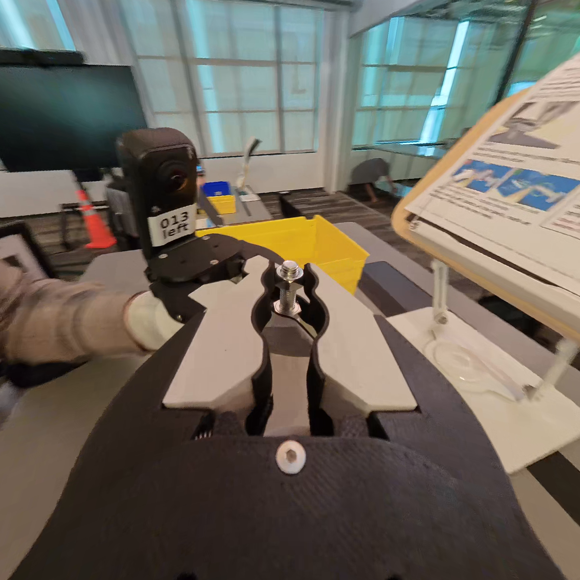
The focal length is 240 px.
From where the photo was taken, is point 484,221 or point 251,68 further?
point 251,68

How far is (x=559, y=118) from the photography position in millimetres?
256

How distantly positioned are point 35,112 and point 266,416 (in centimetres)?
399.8

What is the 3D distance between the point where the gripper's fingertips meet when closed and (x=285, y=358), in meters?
0.238

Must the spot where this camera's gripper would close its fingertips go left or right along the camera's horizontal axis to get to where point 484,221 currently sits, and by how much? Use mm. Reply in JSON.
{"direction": "right", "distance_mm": 207}

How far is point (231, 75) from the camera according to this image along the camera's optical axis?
4094mm

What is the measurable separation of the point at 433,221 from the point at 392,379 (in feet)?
0.978

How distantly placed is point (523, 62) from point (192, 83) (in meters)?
5.034

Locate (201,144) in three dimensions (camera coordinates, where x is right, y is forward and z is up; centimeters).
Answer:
(-162.5, 447.5, 268.0)

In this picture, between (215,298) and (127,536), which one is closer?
(127,536)

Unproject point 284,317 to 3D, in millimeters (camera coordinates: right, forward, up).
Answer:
(-3, 144, -16)

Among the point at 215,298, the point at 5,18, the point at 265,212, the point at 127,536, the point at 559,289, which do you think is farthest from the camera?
the point at 5,18

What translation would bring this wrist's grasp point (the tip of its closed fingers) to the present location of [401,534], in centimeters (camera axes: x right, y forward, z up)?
(1.8, -11.2, -5.5)

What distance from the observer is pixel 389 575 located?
0.120 ft

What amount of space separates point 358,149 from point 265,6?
8.623 feet

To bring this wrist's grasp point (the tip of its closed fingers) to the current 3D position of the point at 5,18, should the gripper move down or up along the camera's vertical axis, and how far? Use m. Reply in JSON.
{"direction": "up", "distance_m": 3.333}

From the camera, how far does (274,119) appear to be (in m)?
4.616

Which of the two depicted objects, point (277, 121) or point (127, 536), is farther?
point (277, 121)

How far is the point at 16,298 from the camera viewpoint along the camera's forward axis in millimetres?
296

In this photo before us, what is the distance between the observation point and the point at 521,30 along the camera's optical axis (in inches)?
43.72

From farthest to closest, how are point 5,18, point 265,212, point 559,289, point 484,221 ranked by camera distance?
point 5,18 > point 265,212 > point 484,221 > point 559,289

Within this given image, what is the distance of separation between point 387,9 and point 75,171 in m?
4.426

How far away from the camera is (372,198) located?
4.742 meters

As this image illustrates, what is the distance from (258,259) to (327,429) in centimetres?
20.8

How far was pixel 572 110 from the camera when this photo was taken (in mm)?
250

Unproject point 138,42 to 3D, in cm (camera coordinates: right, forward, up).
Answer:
(-221.5, 355.2, 361.3)

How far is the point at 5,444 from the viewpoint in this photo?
26.9 centimetres
